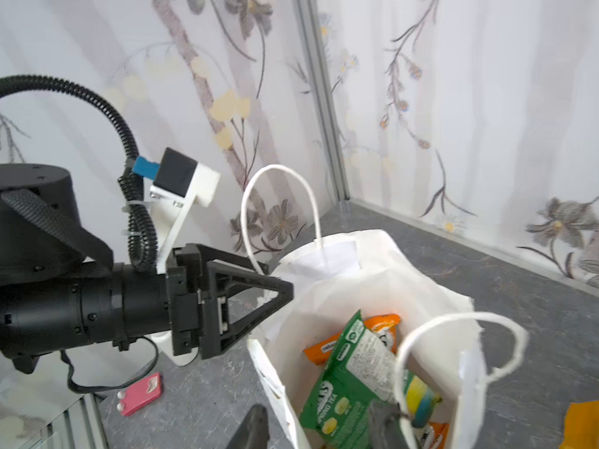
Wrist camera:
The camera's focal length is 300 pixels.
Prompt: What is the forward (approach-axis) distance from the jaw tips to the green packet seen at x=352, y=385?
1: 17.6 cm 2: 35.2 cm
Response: 1

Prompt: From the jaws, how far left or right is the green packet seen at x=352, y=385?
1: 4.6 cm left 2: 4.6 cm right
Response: 2

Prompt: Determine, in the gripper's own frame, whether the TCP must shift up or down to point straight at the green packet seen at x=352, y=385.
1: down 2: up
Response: 1

